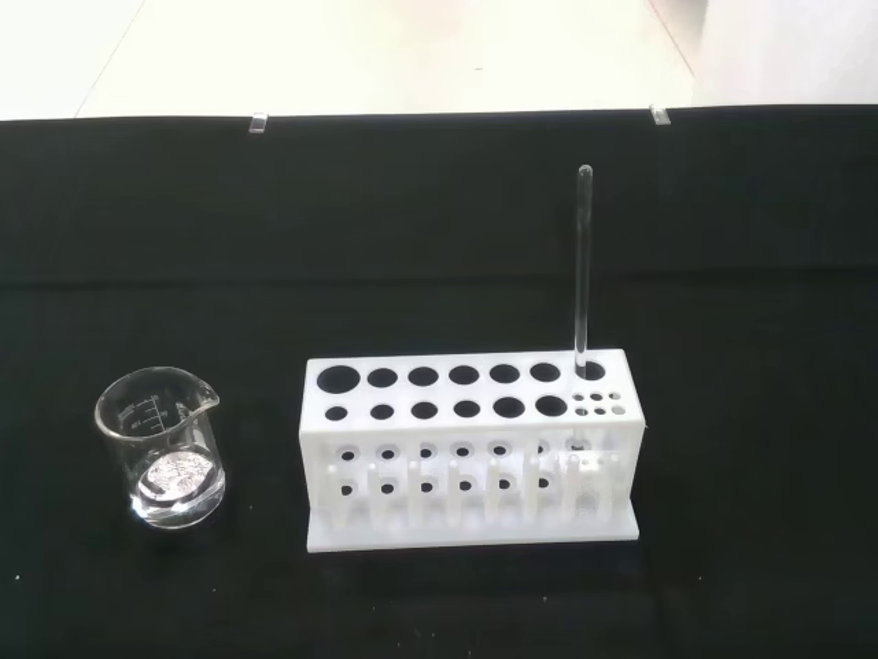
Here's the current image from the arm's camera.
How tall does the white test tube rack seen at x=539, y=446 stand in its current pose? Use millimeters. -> It's 89 mm tall.
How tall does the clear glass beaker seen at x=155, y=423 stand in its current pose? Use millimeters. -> It's 83 mm tall.
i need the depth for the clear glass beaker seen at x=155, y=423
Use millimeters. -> It's 600 mm away.
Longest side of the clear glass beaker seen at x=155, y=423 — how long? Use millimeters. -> 113 mm or so.
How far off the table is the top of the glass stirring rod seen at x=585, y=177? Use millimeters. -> Its top is 246 mm up.
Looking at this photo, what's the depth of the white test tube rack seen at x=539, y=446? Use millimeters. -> 577 mm or so.
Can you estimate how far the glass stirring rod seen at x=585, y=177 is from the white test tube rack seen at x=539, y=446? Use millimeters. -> ~192 mm
